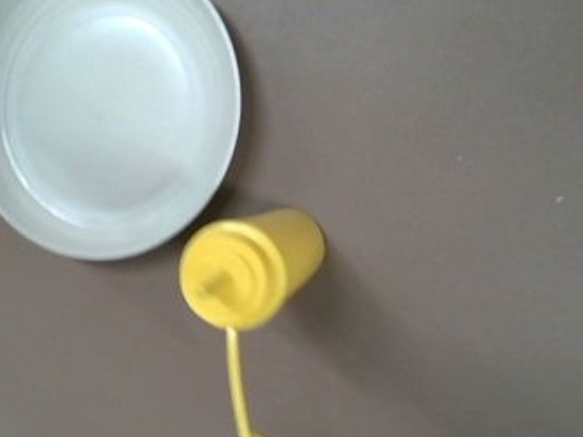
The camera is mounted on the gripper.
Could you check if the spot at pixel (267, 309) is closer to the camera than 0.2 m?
No
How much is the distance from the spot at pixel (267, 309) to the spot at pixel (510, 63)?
0.212 m
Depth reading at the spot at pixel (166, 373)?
0.449 m
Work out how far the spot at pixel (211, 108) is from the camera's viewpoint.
0.414 m
